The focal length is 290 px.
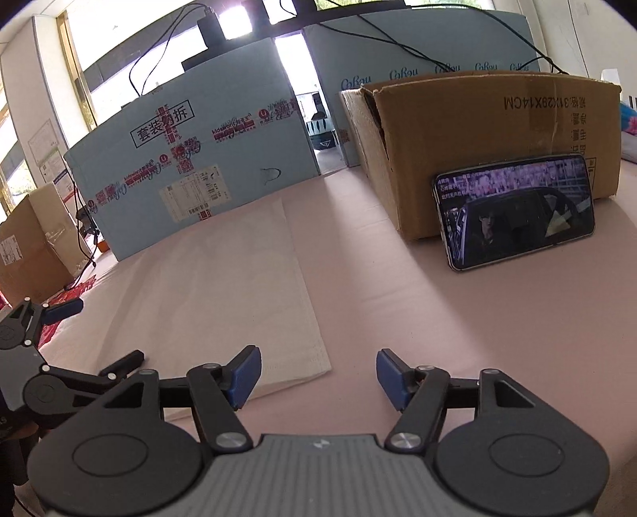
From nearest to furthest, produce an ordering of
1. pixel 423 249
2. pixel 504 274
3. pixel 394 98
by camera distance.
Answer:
pixel 394 98 → pixel 504 274 → pixel 423 249

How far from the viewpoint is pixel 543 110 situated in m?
0.160

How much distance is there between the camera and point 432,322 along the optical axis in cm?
18.8

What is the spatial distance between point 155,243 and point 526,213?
2.018 feet

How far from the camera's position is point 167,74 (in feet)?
7.378

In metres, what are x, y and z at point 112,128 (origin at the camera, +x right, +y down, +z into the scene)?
(-0.391, -0.292, 0.406)

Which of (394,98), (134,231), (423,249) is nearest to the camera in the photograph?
(394,98)

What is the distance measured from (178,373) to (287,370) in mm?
99

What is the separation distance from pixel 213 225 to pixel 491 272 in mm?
436

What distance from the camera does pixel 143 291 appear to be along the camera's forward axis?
1.228ft

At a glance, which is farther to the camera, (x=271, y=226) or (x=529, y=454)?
(x=271, y=226)

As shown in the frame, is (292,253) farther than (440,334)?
Yes

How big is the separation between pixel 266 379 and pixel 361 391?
0.066 meters

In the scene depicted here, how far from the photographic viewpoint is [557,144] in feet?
0.579

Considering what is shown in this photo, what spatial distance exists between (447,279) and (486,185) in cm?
8.0

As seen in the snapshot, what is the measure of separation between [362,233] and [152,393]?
26.8cm

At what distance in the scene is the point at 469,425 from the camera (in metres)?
0.057

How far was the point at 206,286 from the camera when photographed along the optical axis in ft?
1.060

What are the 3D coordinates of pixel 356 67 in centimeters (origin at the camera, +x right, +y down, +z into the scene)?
(6.3, -36.5, 40.9)

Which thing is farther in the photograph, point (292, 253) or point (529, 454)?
point (292, 253)

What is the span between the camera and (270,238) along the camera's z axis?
1.225 ft

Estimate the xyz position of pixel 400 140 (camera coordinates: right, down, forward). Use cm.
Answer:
(5.8, -10.1, 18.9)

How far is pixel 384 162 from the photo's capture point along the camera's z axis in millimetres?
225
